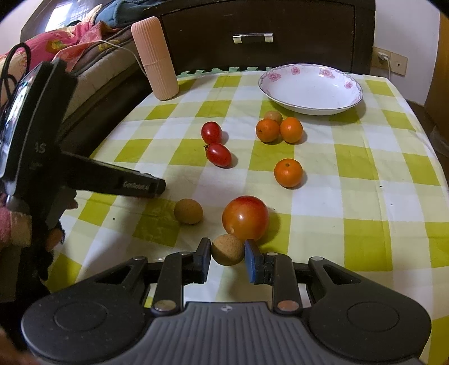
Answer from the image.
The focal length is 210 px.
closer one? the white plate at 309,89 / the orange at 287,170
Tell me briefly.
=> Should be the orange.
How wide is the orange at 287,170, for grasping purposes (centimetres)? Tell me briefly.
=> Around 3.2cm across.
What's the range from the camera to the tall pink ribbed cylinder at 147,32 (centimetres)? Tell me briefly.
=> About 28.2cm.
